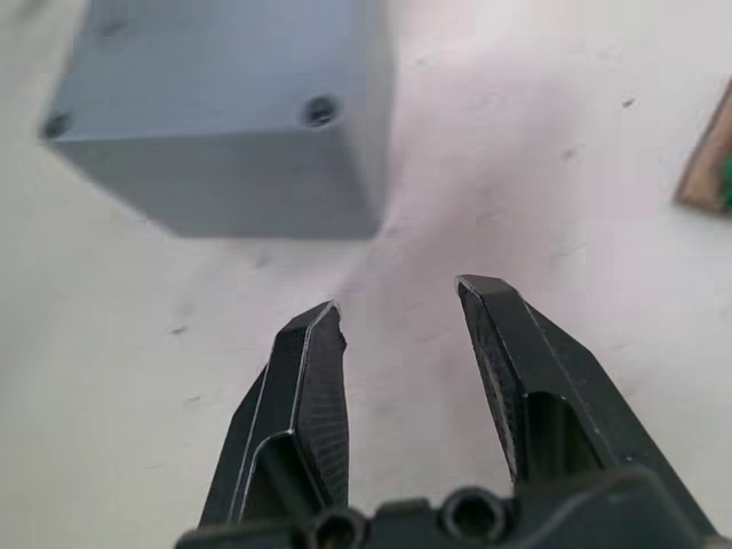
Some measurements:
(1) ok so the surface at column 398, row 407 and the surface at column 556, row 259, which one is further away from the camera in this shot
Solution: The surface at column 556, row 259.
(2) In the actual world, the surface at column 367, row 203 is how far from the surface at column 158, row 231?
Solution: 7.8 cm.
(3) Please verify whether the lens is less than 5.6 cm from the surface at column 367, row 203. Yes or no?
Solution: No.
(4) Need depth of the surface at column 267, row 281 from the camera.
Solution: 14.1 cm.
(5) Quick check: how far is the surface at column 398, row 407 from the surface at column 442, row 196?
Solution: 6.7 cm.
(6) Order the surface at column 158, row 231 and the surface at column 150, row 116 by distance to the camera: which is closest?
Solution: The surface at column 150, row 116.
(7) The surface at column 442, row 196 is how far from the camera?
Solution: 13.7 cm.
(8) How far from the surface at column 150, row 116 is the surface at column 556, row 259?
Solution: 10.8 cm.
